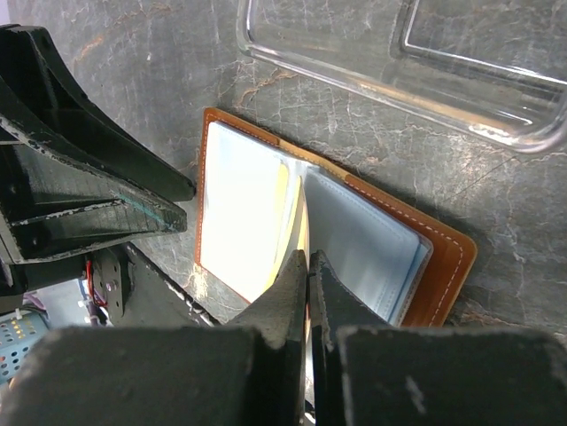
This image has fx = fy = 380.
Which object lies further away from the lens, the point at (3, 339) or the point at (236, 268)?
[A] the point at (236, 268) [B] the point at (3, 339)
[B]
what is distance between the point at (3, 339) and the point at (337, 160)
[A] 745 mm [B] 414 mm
[A]
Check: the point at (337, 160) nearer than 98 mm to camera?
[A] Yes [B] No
[B]
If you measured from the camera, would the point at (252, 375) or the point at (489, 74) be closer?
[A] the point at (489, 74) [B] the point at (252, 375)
[B]
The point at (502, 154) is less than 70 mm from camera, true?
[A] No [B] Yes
[A]
